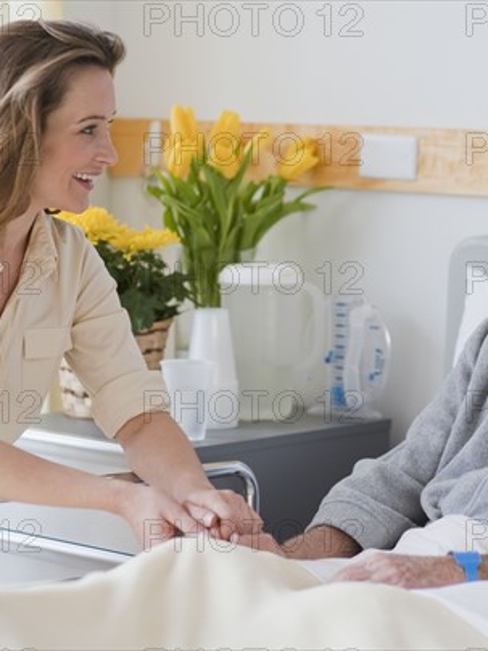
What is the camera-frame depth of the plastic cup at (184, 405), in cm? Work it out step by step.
Edges: (191, 359), (191, 441)
Real size across the view ≈ 15.3 cm
Size in pixels = 441 − 359 = 82 px
Focal length ≈ 1530 px
Depth = focal length × real size ÷ size in pixels = 1530 × 15.3 ÷ 82 = 285.5 cm
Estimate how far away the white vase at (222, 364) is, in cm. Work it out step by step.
Edges: (204, 308), (222, 428)
Real size across the view ≈ 24.2 cm
Size in pixels = √((222 − 204)² + (428 − 308)²) = 121 px
Depth = focal length × real size ÷ size in pixels = 1530 × 24.2 ÷ 121 = 306.0 cm
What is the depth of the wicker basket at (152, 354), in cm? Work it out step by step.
Edges: (49, 403), (166, 352)
Real size across the view ≈ 25.2 cm
Size in pixels = √((166 − 49)² + (403 − 352)²) = 128 px
Depth = focal length × real size ÷ size in pixels = 1530 × 25.2 ÷ 128 = 301.2 cm
